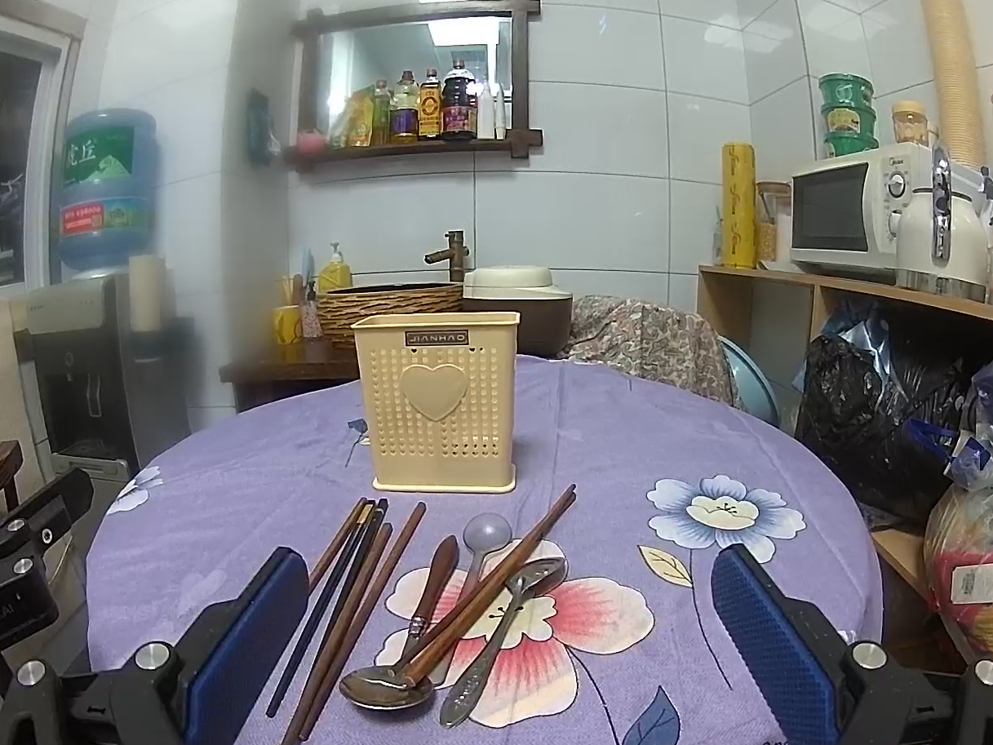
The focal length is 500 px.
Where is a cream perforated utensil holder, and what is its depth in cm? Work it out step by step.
Pixel: (436, 375)
Endpoints: (435, 313), (435, 490)
Apparent size = 490 - 313 = 177 px
Physical size ≈ 16.0 cm
Depth = focal length · physical size / apparent size = 500 · 16.0 / 177 = 45.2 cm
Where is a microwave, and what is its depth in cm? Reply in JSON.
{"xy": [849, 201], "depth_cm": 79.5}
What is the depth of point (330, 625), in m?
0.270
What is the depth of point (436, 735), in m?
0.201
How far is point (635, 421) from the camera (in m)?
0.614
